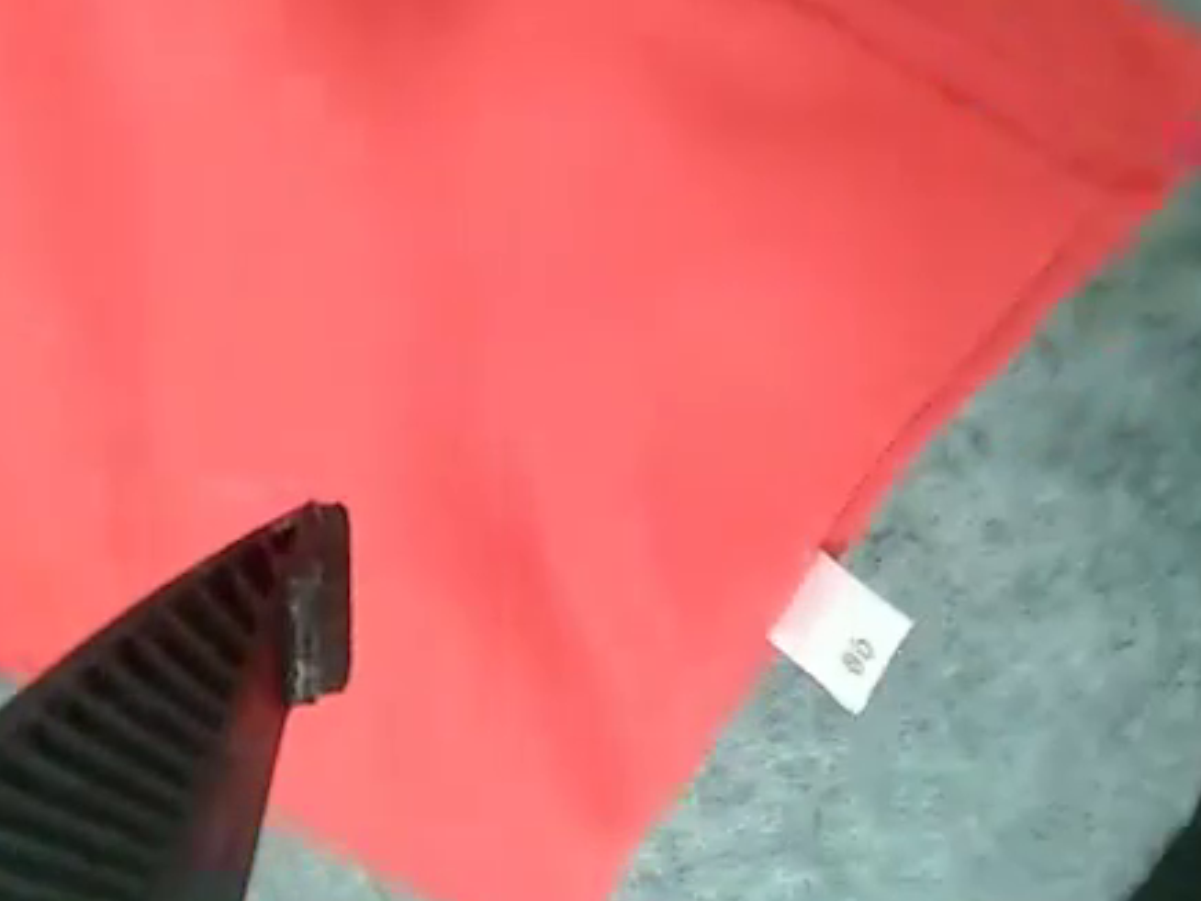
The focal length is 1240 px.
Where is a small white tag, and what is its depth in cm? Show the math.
Pixel: (844, 635)
Edges: (806, 674), (873, 593)
Span in the image = √((873 − 806)² + (674 − 593)²) = 105 px
True span ≈ 1.8 cm
Distance from the camera = focal length × true span ÷ span in the image = 1240 × 1.8 ÷ 105 = 21.3 cm
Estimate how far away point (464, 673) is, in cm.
21.3
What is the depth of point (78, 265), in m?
0.189
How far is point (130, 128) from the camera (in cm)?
18.1
